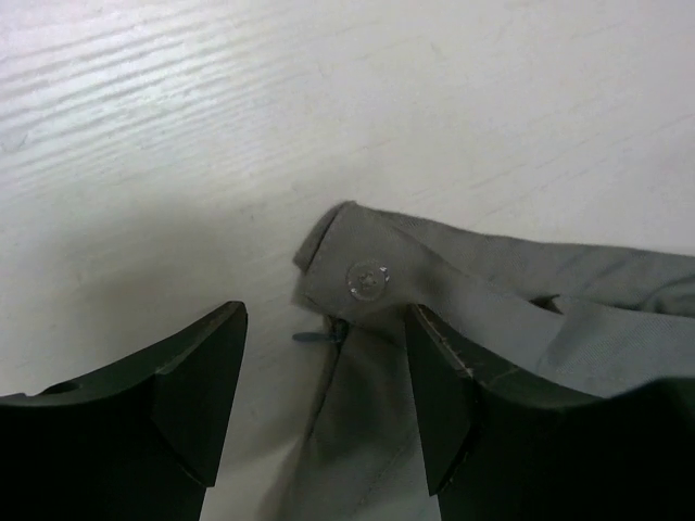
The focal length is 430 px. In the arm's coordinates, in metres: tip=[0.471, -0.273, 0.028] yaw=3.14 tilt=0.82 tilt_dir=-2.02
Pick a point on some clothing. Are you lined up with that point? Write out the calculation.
Clothing: at (597, 319)
Where the gripper would land if it went straight down: (312, 304)
Offset right in the picture ≈ 0.147 m
Offset up in the picture ≈ -0.021 m
Picture right, in the arm's axes = (cos(yaw), sin(yaw)) = (cos(3.14), sin(3.14)) = (-1.000, 0.002)
Picture up, in the arm's axes = (-sin(yaw), cos(yaw)) = (-0.002, -1.000)
Move = offset right × picture right + offset up × picture up = 0.147 × (-1.000, 0.002) + (-0.021) × (-0.002, -1.000) = (-0.147, 0.021) m
Goal = tip + move = (0.471, -0.273) + (-0.147, 0.021) = (0.324, -0.252) m
Distance to move = √((-0.147)² + 0.021²) = 0.148 m
Lined up (within 0.02 m)? 0.148 ≥ 0.02, so no
